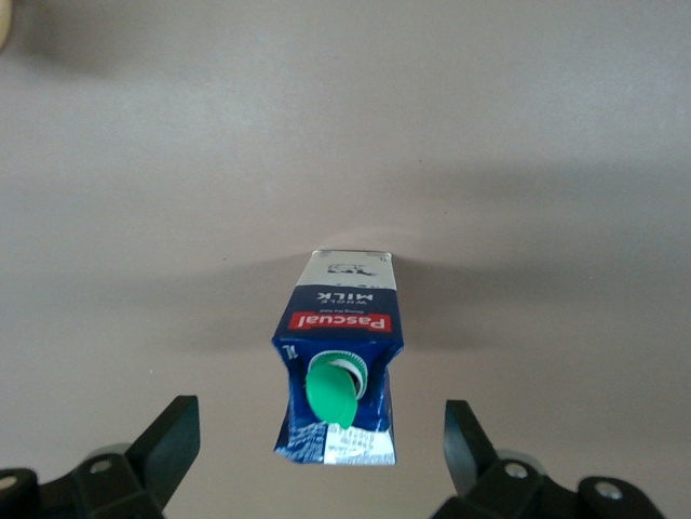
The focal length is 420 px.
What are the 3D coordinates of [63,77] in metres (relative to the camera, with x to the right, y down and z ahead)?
(-0.255, -0.166, 0.370)

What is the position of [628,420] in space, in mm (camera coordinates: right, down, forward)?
(300, 167, 444)

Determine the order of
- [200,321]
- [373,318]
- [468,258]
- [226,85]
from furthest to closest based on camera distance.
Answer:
[200,321] > [468,258] > [226,85] > [373,318]

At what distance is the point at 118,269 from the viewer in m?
0.418

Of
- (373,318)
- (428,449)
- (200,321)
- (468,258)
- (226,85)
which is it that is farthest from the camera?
(428,449)

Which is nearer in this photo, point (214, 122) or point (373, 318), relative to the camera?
point (373, 318)

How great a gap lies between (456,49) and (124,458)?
36.9 cm

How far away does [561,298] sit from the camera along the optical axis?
1.342 ft

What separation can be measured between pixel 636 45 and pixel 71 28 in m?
0.480

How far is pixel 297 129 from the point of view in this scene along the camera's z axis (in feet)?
1.231

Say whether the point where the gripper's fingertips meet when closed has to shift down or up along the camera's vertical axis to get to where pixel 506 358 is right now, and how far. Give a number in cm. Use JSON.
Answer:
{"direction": "down", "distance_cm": 3.5}

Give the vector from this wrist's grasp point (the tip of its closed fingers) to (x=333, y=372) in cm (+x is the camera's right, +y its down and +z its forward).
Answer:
(0.3, -0.9, 4.1)

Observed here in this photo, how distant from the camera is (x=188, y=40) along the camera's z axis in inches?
14.10

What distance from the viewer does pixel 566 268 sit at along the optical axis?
1.314 ft

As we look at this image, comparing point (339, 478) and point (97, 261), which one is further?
point (339, 478)

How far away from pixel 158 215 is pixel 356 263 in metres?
0.201

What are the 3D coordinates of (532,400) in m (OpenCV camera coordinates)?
(0.195, 0.145, 0.442)

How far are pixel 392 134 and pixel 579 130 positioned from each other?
0.164 meters

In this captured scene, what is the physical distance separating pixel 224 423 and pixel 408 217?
0.993ft

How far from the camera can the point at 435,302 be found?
1.362ft

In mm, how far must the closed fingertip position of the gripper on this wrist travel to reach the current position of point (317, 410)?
46

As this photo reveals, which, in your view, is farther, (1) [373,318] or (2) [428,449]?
(2) [428,449]

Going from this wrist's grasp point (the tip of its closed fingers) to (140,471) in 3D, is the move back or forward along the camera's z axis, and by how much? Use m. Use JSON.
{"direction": "back", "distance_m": 0.052}

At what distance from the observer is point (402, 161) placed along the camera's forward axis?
37.9 centimetres

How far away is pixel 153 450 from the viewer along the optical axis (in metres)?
0.115

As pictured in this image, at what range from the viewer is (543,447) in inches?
18.00

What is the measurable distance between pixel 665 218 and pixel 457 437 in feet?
1.222
